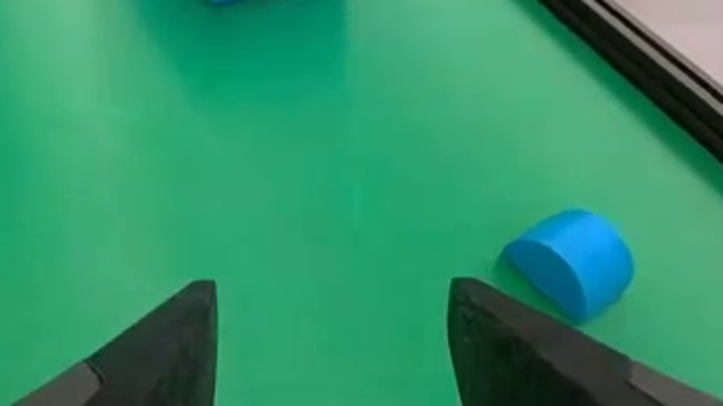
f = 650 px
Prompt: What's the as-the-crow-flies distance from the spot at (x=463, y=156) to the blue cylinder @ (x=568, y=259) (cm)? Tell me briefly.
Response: It comes to 7.6 centimeters.

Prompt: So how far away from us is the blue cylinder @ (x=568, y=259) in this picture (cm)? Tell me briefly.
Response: It's roughly 24.0 centimeters from the lens.

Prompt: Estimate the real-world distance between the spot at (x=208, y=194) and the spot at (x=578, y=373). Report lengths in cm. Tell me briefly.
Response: Roughly 20.0 centimeters in a straight line.

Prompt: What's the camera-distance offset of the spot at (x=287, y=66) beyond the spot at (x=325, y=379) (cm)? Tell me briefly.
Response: About 11.0 centimeters further away.

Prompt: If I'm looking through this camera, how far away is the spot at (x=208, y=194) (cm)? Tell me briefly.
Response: About 25.4 centimeters.

